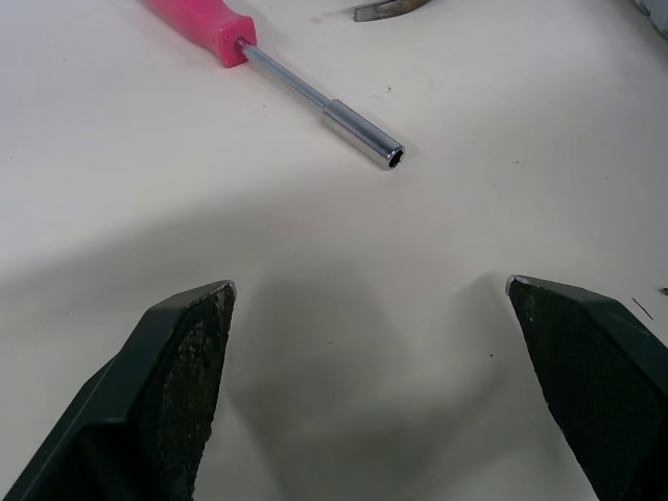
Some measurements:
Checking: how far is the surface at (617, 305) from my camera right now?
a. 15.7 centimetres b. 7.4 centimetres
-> b
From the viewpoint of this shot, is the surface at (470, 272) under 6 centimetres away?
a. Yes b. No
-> b
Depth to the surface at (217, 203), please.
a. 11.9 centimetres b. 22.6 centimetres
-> a
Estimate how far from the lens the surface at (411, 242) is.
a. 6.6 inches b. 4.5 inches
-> b
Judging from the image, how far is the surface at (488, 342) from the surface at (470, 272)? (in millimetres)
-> 19 millimetres
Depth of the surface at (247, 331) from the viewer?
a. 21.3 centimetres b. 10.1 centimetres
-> b
